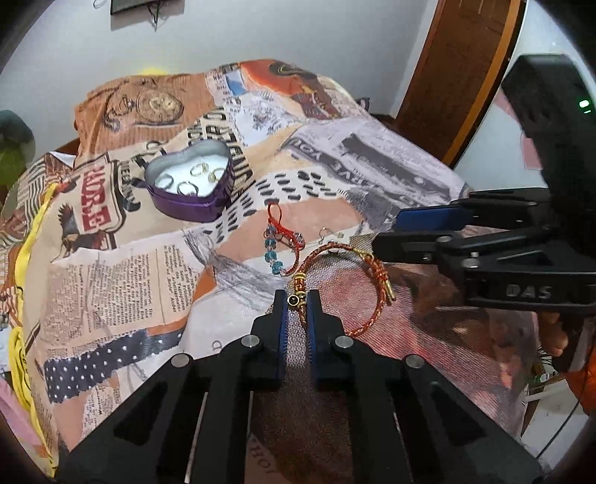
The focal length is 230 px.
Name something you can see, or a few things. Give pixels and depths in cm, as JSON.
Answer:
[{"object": "wooden door", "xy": [458, 75], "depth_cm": 107.5}, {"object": "purple heart-shaped tin", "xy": [189, 182], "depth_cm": 20.7}]

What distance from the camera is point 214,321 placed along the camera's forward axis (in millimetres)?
120

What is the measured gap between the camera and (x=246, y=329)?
0.380 ft

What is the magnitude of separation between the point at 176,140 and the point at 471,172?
4.240ft

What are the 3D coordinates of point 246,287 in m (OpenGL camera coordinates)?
(-0.032, -0.029, -0.134)

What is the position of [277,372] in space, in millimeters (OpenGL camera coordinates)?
(-7, -45, -67)

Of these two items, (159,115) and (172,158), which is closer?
(172,158)

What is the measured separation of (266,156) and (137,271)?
0.607ft

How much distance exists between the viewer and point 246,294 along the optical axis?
0.13 metres

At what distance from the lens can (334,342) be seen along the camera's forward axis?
7.7cm

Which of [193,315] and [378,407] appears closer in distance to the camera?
[378,407]

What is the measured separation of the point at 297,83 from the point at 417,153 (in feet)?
1.43

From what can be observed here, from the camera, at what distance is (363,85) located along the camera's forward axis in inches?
60.41

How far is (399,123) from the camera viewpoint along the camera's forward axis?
1.84 meters

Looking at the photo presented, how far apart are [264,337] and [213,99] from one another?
0.64 metres

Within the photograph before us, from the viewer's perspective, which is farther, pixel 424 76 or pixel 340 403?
pixel 424 76

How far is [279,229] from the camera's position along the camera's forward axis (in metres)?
0.16

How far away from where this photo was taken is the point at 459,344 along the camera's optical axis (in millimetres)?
93
